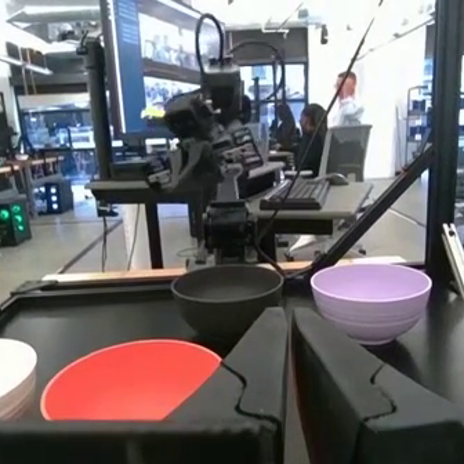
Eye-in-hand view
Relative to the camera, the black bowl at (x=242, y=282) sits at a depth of 674 mm.
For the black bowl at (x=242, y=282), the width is 126 mm.
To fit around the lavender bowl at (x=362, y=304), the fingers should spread 129 mm.
